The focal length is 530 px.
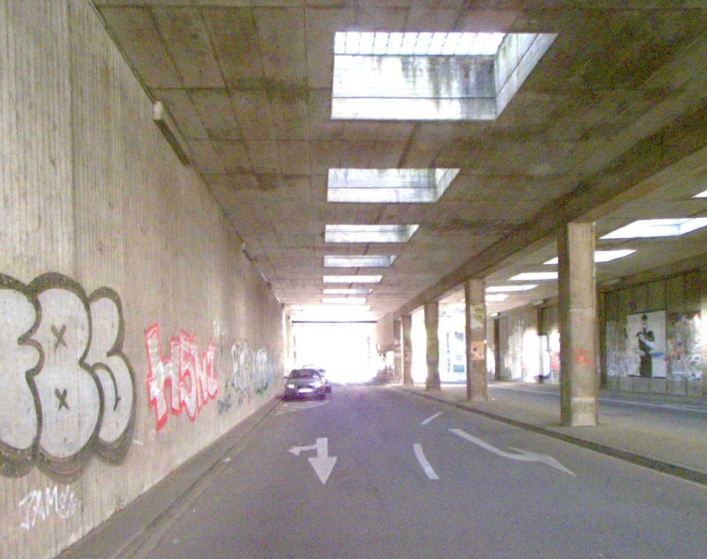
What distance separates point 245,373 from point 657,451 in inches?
391

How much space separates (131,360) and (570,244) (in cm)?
872

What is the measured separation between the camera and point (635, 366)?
2290cm

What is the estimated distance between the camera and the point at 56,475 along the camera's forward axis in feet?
12.6

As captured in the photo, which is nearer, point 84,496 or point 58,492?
point 58,492

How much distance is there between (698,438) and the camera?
10064 mm

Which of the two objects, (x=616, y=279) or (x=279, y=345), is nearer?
(x=616, y=279)

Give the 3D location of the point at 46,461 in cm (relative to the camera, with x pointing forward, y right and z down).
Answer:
(372, -236, 138)

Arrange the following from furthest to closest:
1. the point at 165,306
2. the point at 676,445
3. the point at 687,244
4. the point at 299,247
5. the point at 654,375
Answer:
the point at 654,375 → the point at 687,244 → the point at 299,247 → the point at 676,445 → the point at 165,306

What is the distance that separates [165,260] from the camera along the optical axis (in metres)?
7.32

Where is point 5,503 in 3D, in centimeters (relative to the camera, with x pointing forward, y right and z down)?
(320, -234, 148)

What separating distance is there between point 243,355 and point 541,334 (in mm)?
23156

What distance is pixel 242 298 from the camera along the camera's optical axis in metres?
14.6

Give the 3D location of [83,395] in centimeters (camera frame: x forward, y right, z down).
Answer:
(442, -241, 102)

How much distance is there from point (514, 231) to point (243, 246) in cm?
714

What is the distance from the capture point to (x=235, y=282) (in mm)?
13411

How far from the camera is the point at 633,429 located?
37.3 ft

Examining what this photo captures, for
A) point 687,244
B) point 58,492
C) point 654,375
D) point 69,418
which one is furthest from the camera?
point 654,375

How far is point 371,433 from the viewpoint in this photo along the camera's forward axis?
11.9 m

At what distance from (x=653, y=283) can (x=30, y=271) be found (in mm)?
23229

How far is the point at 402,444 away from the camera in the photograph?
10175 mm

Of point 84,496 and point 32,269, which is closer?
point 32,269

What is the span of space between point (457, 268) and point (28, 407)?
16.7 meters
